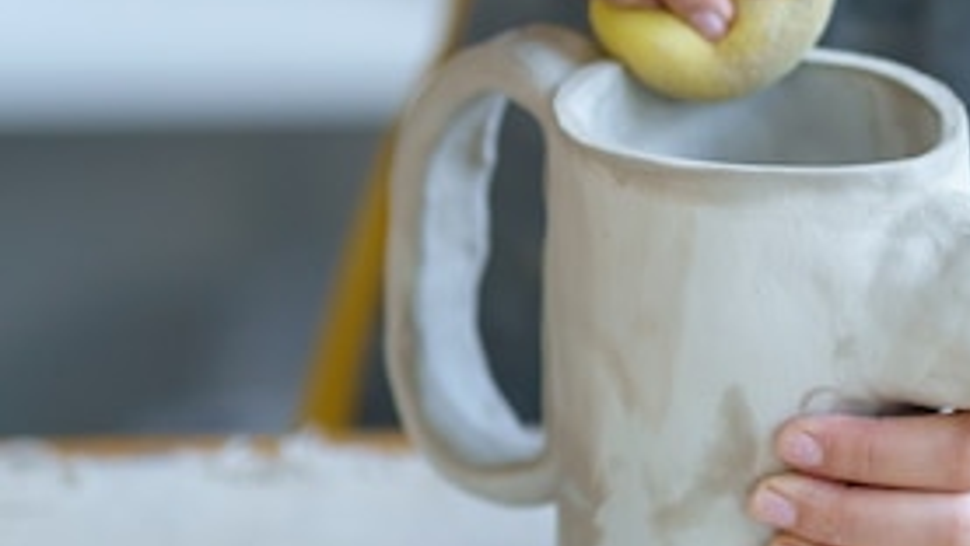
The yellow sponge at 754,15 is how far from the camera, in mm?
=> Approximately 1306 mm.
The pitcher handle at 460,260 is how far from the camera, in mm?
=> Approximately 1376 mm.
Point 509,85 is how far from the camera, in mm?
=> Approximately 1319 mm.
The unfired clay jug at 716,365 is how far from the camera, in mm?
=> Approximately 1251 mm.
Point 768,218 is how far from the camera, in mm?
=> Approximately 1232 mm.
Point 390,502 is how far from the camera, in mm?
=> Approximately 1486 mm.
